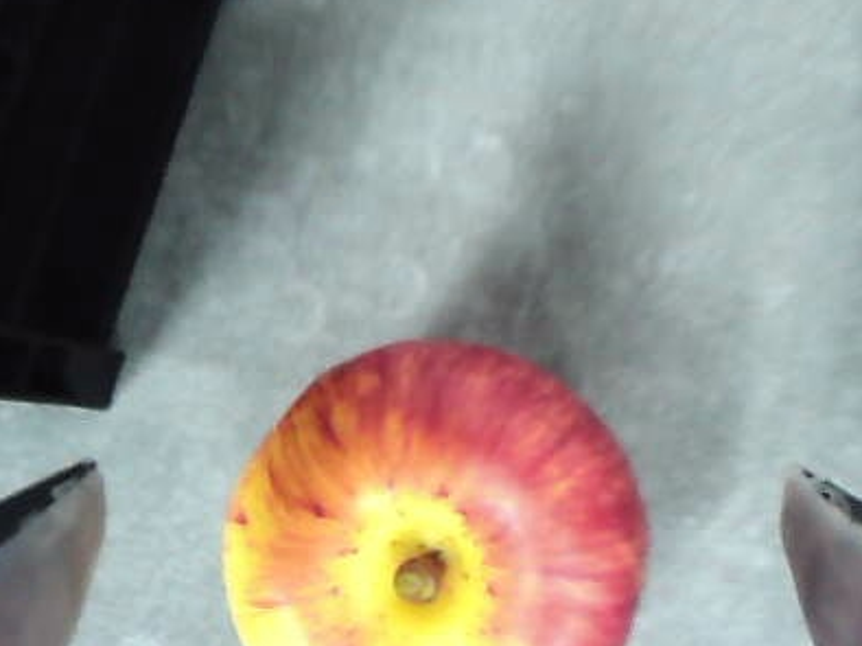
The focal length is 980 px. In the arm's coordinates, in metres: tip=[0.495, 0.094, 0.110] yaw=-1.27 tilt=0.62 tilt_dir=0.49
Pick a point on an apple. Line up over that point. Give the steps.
Apple: pixel (436, 526)
Spot straight below the gripper: (478, 495)
Gap right in the image: about -0.007 m
Gap up in the image: about -0.004 m
Image right, in the arm's axes = (cos(yaw), sin(yaw)) = (cos(-1.27), sin(-1.27)) = (0.296, -0.955)
Image up, in the arm's axes = (-sin(yaw), cos(yaw)) = (0.955, 0.296)
Move = gap right * image right + gap up * image up = -0.007 * (0.296, -0.955) + (-0.004) * (0.955, 0.296) = (-0.006, 0.006) m
Goal = tip + move = (0.495, 0.094) + (-0.006, 0.006) = (0.489, 0.100) m
Length of the move = sqrt((-0.006)^2 + 0.006^2) = 0.008 m
Lined up before the move (within 0.02 m)? 0.008 < 0.02, so yes
